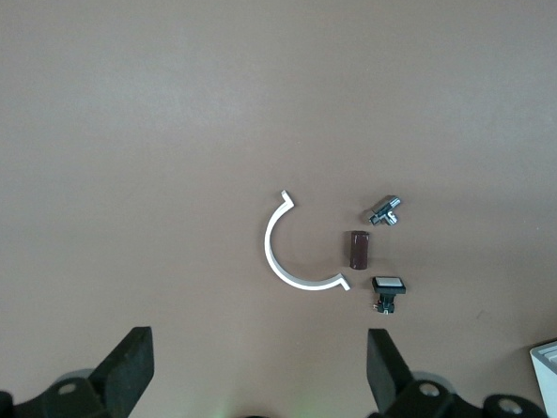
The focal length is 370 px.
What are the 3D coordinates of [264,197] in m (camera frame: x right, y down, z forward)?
(-0.023, -0.019, 0.614)

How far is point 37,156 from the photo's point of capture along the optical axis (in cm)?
61.7

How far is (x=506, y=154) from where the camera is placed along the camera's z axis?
0.584 metres

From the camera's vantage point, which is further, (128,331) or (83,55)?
(128,331)

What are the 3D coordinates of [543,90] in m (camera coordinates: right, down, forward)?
(0.417, -0.186, 0.564)

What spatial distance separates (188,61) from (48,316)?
1.726 ft

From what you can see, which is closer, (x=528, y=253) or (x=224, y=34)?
(x=224, y=34)

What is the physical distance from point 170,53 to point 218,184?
22.0 cm

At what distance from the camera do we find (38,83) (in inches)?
23.39

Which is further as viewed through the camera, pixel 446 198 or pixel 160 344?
pixel 160 344

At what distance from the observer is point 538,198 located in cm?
59.6

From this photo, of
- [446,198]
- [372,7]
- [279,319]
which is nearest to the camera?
[372,7]

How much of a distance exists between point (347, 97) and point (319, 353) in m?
0.453

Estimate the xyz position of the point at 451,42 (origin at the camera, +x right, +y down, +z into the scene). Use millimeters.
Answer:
(267, -257, 556)

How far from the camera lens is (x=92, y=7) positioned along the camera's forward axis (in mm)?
569

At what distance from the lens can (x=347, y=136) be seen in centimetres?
59.0

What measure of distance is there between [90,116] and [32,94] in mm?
100

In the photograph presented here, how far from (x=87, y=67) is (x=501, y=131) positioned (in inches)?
26.48

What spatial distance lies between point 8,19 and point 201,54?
308mm

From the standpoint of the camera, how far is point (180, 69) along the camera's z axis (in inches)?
22.87

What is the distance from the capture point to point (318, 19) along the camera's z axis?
55.8cm

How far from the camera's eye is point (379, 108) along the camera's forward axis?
0.579m

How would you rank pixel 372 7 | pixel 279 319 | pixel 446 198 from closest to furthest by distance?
pixel 372 7
pixel 446 198
pixel 279 319
